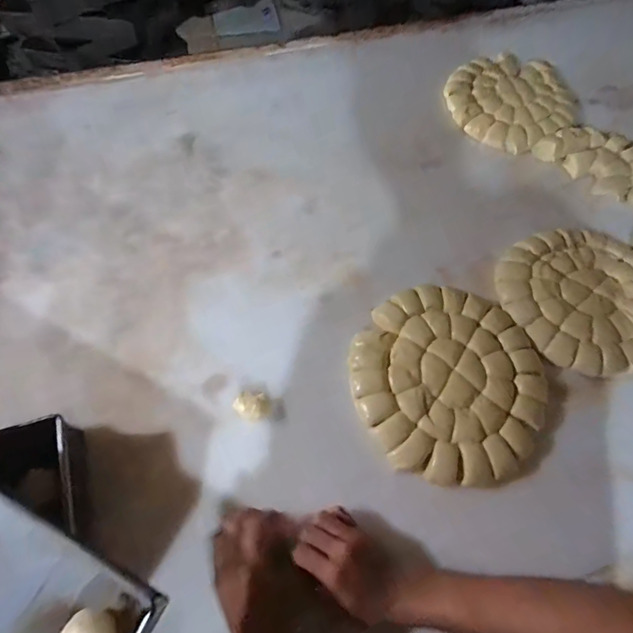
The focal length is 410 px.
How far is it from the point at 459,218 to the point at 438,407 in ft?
1.21

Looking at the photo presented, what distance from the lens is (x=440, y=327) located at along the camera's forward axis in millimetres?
611

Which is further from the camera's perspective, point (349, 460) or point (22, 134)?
point (22, 134)

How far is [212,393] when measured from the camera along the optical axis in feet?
1.89

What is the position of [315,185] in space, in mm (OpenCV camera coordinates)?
(-2, -238, 751)

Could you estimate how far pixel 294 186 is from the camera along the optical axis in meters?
0.75

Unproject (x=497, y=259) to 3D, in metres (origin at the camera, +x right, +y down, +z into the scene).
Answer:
(0.312, -0.099, 0.709)

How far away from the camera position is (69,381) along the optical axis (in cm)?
58.2

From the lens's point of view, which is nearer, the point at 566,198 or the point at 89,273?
the point at 89,273

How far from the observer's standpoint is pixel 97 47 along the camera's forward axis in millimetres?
1350

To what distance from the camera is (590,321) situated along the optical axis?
2.035 feet

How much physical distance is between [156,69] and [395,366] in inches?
33.69

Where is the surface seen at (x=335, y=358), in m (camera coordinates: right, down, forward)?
(0.028, 0.062, 0.604)

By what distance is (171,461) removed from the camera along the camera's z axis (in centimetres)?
50.3

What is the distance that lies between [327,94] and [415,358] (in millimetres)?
637

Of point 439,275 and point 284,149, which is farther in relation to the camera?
point 284,149

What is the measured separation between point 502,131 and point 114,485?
35.58 inches

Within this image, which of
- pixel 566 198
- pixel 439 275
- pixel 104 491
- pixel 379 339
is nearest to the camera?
pixel 104 491

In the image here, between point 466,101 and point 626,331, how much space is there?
1.814 ft

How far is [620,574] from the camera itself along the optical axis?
48.7cm

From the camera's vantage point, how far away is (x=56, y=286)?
639mm

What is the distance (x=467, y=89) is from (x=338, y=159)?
0.35m

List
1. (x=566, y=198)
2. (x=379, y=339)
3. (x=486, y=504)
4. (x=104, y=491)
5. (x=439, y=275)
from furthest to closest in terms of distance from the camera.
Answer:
1. (x=566, y=198)
2. (x=439, y=275)
3. (x=379, y=339)
4. (x=486, y=504)
5. (x=104, y=491)
